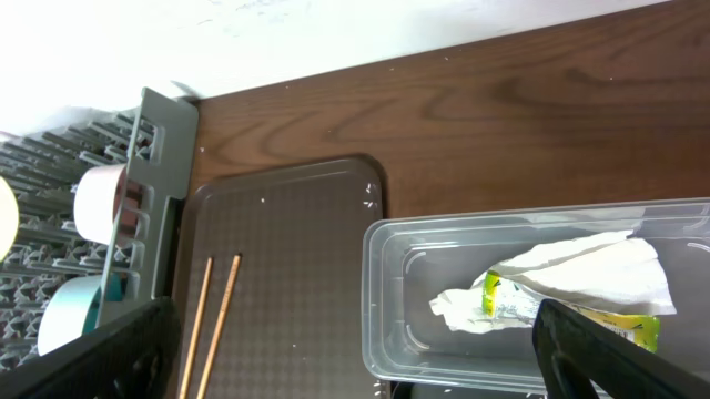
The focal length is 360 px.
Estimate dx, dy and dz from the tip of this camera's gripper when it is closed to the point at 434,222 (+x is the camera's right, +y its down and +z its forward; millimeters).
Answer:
(71, -14, 213)

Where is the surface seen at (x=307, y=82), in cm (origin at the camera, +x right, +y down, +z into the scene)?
(-6.5, -17.2, 53.7)

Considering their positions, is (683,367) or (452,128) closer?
(683,367)

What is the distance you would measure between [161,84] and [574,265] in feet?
1.998

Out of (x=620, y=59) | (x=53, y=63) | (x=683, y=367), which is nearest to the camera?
(x=683, y=367)

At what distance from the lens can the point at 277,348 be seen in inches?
16.81

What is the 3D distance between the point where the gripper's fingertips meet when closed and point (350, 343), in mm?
330

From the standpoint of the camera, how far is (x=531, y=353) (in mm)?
336

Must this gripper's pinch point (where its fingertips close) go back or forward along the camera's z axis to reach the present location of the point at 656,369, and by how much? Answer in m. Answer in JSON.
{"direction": "back", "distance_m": 0.035}

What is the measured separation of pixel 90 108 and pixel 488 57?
665 millimetres

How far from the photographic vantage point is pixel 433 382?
310 mm

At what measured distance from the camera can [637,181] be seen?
0.352 m

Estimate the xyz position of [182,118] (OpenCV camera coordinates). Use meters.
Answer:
(-0.266, -0.126, 0.564)

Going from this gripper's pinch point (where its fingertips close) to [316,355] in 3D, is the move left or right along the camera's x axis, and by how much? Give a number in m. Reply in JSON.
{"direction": "left", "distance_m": 0.040}

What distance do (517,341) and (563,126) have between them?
23.3 cm

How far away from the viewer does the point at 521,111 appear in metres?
0.413

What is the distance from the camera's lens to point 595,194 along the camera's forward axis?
0.361m

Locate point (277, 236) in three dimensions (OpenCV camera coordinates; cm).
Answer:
(-9.6, 5.1, 47.1)

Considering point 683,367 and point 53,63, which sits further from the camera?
point 53,63

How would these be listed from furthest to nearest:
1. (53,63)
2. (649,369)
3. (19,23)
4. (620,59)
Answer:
(53,63) → (19,23) → (620,59) → (649,369)

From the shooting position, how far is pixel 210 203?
52.8 centimetres

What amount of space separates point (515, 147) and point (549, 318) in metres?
0.354

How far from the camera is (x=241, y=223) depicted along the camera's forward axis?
498 millimetres

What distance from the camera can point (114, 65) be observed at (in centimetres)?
52.6

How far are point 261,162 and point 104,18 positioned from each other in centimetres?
25.7

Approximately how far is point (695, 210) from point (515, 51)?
0.865ft

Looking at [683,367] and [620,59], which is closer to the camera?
[683,367]
